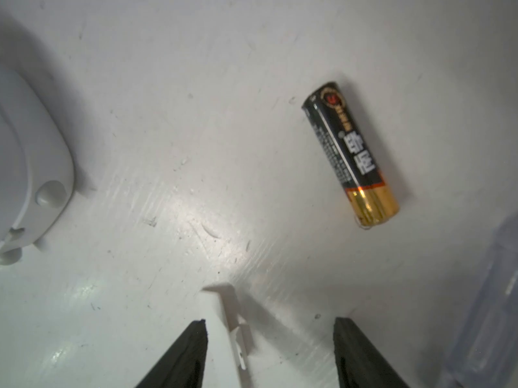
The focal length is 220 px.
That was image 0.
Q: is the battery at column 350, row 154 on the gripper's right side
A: yes
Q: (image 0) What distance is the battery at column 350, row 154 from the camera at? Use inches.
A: approximately 3.0 inches
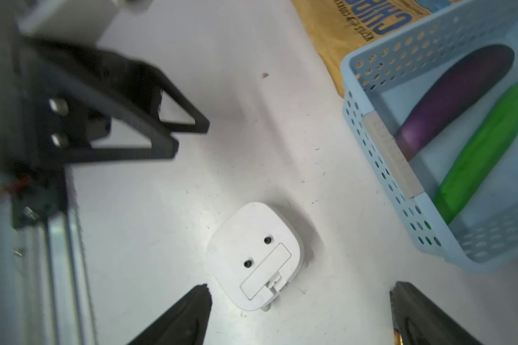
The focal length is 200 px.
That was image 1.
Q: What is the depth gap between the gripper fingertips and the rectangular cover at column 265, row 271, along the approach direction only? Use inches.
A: approximately 2.8 inches
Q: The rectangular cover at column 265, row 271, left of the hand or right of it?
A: left
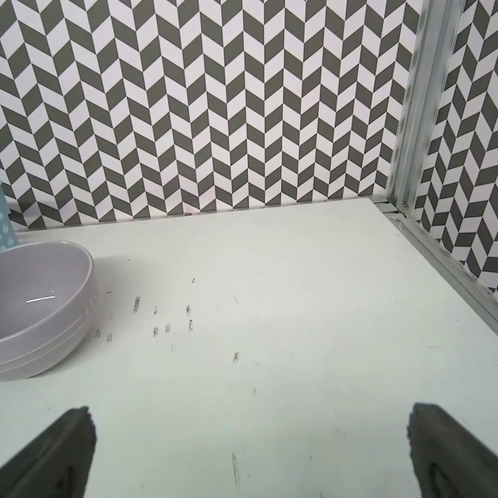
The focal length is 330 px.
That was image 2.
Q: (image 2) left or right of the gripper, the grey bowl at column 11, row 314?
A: left
